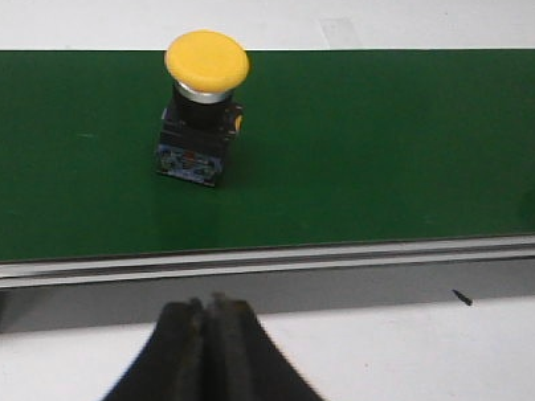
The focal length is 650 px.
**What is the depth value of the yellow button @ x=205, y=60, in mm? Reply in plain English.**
The depth of the yellow button @ x=205, y=60 is 284 millimetres.

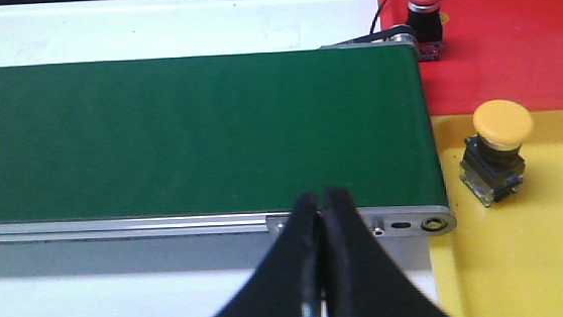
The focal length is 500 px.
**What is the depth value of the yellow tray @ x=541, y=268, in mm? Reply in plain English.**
The depth of the yellow tray @ x=541, y=268 is 331 millimetres.

